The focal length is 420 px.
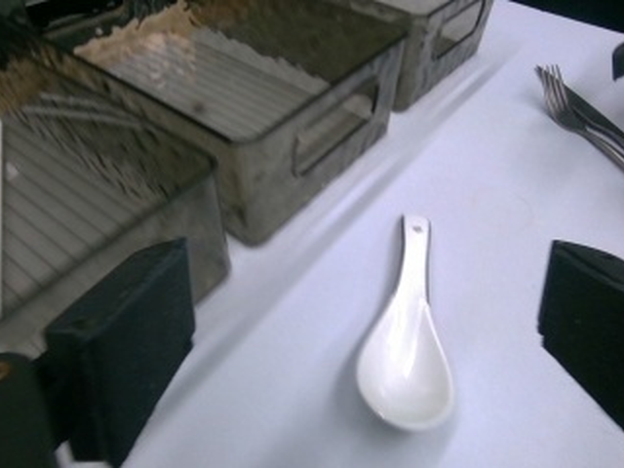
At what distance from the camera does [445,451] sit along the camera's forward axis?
17.9 centimetres

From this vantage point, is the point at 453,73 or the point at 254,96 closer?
the point at 254,96

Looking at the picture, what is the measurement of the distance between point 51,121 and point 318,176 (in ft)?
0.57

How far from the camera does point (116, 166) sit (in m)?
0.25

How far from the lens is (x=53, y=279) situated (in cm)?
13.8

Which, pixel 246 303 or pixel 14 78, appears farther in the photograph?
pixel 14 78

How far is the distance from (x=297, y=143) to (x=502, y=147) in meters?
0.18

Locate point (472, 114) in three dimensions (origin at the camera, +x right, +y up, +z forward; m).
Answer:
(0.133, 0.099, 0.343)

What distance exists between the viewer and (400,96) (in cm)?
32.8

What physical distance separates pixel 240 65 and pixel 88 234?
0.684 ft

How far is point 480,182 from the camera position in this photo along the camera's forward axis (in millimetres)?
289

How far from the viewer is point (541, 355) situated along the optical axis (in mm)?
207

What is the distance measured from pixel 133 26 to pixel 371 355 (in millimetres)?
359

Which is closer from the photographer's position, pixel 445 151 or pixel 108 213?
pixel 108 213

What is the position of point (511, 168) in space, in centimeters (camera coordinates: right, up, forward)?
(14.5, 4.7, 29.9)

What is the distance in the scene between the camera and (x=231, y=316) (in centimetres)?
21.9

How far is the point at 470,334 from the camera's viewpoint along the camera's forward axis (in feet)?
0.70
